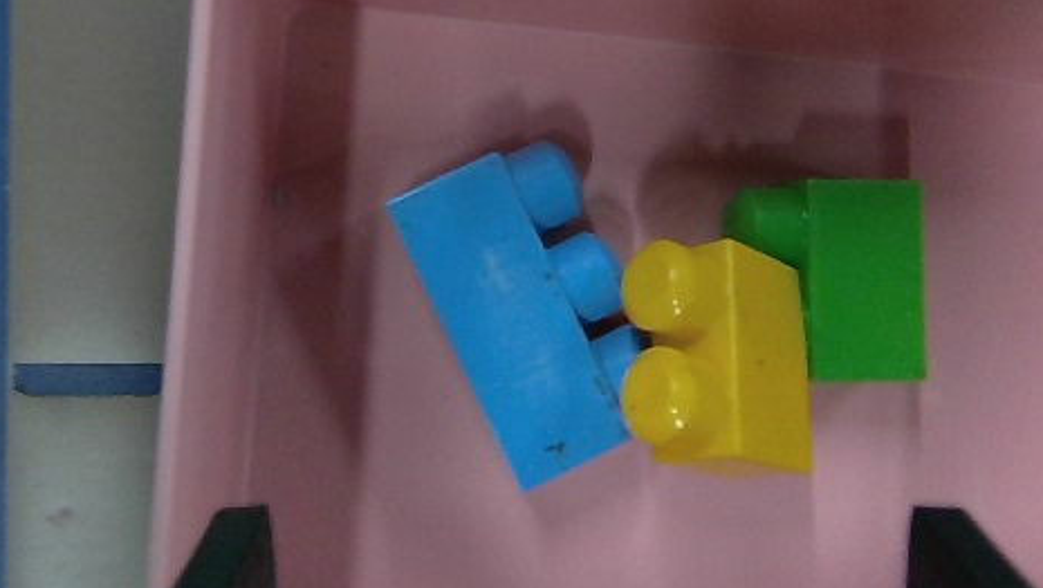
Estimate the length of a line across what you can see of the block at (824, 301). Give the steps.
Real size ~ 6.2 cm
Opposite edges: (821, 180), (826, 380)
Apparent size = sqrt((826 - 821)**2 + (380 - 180)**2) = 200 px
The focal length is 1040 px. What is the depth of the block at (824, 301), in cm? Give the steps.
Distance = focal length * real size / apparent size = 1040 * 6.2 / 200 = 32.2 cm
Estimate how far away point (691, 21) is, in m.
0.332
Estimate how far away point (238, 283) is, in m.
0.294
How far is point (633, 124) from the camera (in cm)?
35.4
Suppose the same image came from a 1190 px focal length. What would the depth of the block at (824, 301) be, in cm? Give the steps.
Distance = focal length * real size / apparent size = 1190 * 6.2 / 200 = 36.9 cm
